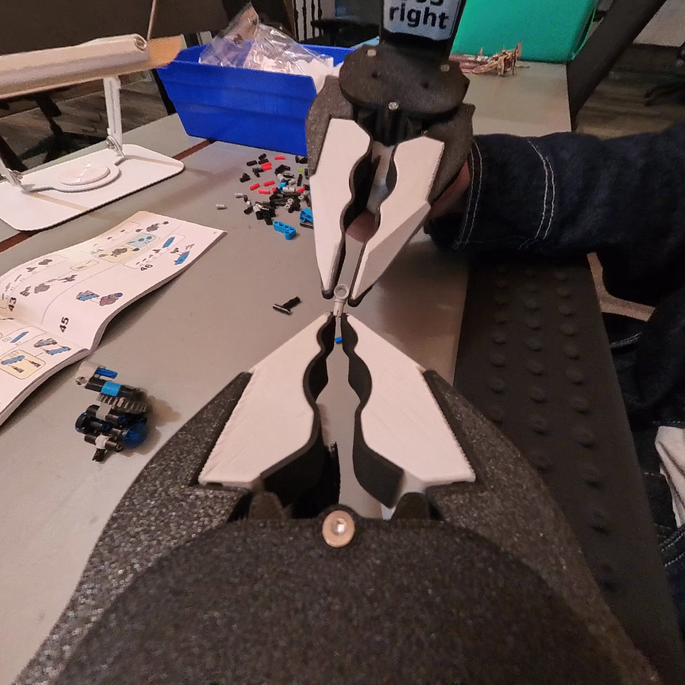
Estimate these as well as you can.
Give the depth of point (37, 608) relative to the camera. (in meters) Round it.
Approx. 0.14m.
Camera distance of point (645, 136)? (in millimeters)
Approx. 241mm.
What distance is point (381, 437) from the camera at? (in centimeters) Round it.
Approx. 7cm.
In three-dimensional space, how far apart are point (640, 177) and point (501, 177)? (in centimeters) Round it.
Approx. 12cm.
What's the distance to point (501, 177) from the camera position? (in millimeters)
Approx. 220mm.
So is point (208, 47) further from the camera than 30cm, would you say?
Yep.
